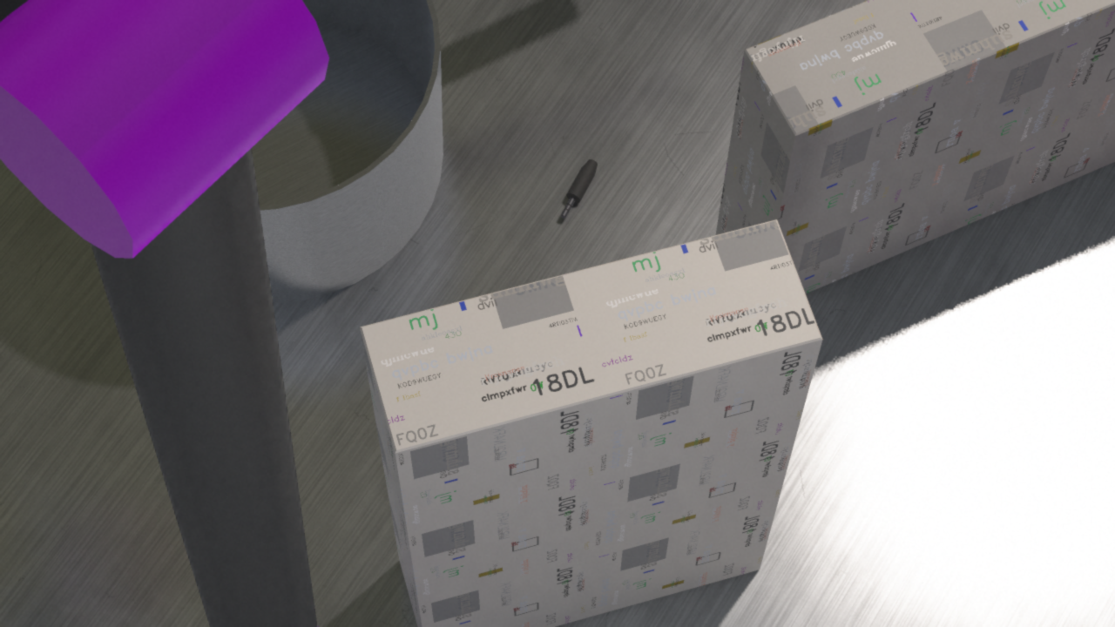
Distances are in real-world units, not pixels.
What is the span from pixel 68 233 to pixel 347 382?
0.618ft

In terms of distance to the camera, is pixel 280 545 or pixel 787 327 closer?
pixel 280 545

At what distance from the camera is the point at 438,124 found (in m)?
1.227

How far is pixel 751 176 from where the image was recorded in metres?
1.159

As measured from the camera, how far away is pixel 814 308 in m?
1.249

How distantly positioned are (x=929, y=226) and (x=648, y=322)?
373 mm

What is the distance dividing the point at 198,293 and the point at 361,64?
2.564 feet

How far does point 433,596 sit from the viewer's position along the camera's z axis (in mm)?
1066

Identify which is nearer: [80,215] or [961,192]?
[80,215]

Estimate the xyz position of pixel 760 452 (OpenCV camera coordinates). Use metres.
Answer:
(0.094, 0.064, 1.019)

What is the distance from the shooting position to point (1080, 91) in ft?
3.866

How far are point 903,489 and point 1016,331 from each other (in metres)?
0.119

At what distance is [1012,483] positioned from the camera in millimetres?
1203

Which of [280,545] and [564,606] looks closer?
[280,545]

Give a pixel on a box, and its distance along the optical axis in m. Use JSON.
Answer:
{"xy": [593, 431], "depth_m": 0.936}

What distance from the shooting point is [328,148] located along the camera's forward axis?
1.287 metres

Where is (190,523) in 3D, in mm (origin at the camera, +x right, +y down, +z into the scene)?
(-121, 69, 728)

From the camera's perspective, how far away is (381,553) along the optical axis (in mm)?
1183
